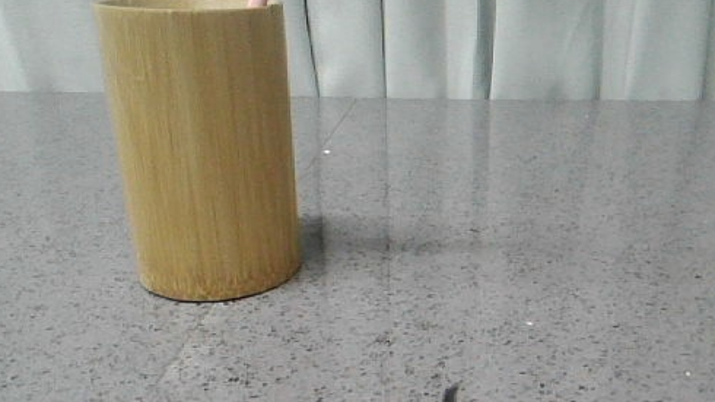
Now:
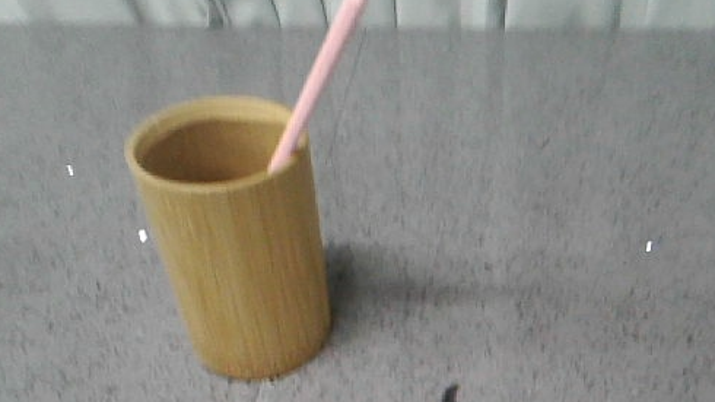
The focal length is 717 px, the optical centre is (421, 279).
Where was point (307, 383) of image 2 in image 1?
[266, 305]
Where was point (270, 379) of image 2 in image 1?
[224, 301]
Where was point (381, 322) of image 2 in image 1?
[355, 264]
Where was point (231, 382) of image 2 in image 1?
[179, 303]
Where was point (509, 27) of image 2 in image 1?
[494, 98]
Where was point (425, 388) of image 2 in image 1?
[402, 309]
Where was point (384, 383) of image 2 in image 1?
[355, 305]
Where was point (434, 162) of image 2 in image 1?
[418, 168]
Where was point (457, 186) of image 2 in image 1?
[442, 182]
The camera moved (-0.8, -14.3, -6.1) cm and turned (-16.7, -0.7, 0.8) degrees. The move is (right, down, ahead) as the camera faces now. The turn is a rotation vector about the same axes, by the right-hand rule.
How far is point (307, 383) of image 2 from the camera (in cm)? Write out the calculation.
Same point in image 1: (266, 305)
Lens distortion: small
Corrected for the turn = (266, 305) rotated by (16.7, 0.7, -0.8) degrees = (269, 94)
Shift in y = 94 - 383 = -289 px
Pixels from centre = 94 - 279 = -185 px
Depth = (focal length · move down - pixels from centre · move ahead) / shift = (717 · (-14.3) - (-185) · (-6.1)) / (-289) = (-10253.1 - 1128.5) / (-289) = -11381.6 / (-289) = 39.4 cm
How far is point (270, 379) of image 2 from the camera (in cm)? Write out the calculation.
Same point in image 1: (224, 301)
Lens distortion: small
Corrected for the turn = (224, 301) rotated by (16.7, 0.7, -0.8) degrees = (226, 91)
Shift in y = 91 - 379 = -288 px
Pixels from centre = 91 - 279 = -188 px
Depth = (focal length · move down - pixels from centre · move ahead) / shift = (717 · (-14.3) - (-188) · (-6.1)) / (-288) = (-10253.1 - 1146.8) / (-288) = -11399.9 / (-288) = 39.6 cm
